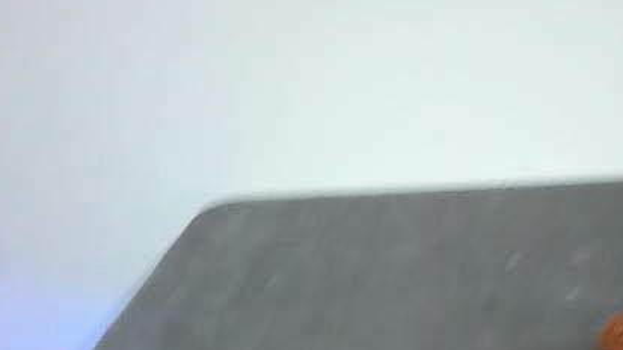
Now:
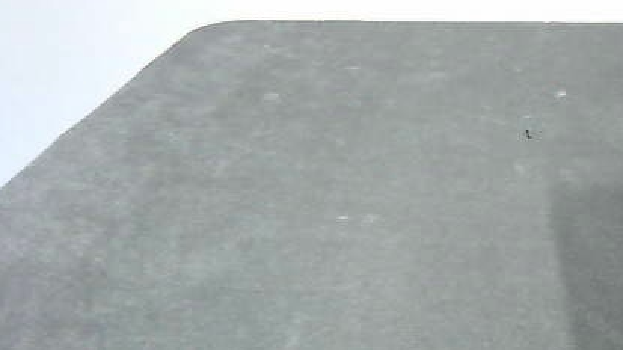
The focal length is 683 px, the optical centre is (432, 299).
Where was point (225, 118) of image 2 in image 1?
[240, 305]
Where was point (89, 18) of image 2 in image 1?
[112, 209]
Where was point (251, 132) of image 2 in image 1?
[262, 318]
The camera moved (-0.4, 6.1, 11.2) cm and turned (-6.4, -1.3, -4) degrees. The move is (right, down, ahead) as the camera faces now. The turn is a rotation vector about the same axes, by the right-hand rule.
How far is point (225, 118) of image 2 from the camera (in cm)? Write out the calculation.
Match in image 1: (240, 305)
Lens distortion: small
With the camera's turn undone = (240, 305) rotated by (6.4, 1.3, 4) degrees = (258, 216)
Shift in y = 216 - 118 = 98 px
Pixels from centre = 216 - 299 = -83 px
Depth = (focal length * move down - pixels from centre * move ahead) / shift = (683 * 6.1 - (-83) * 11.2) / 98 = (4166.3 - (-929.6)) / 98 = 5095.9 / 98 = 52.0 cm
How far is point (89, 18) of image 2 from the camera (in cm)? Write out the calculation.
Match in image 1: (112, 209)
Lens distortion: small
With the camera's turn undone = (112, 209) rotated by (6.4, 1.3, 4) degrees = (133, 109)
Shift in y = 109 - 18 = 91 px
Pixels from centre = 109 - 299 = -190 px
Depth = (focal length * move down - pixels from centre * move ahead) / shift = (683 * 6.1 - (-190) * 11.2) / 91 = (4166.3 - (-2128)) / 91 = 6294.3 / 91 = 69.2 cm
